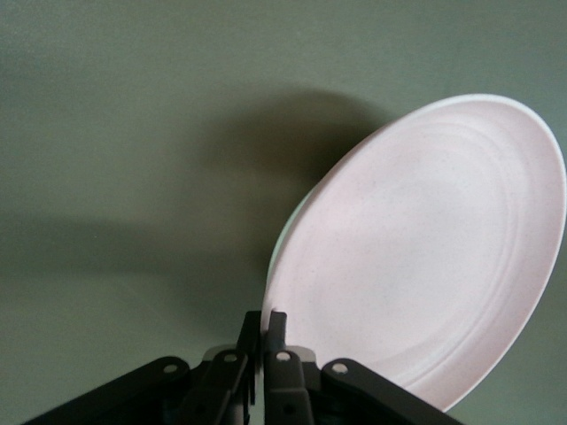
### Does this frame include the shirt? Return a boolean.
false

### Where in the image can you see a pink plate?
425,247

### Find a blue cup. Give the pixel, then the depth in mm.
not visible

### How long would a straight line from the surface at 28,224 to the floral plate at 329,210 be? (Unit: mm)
not in the image

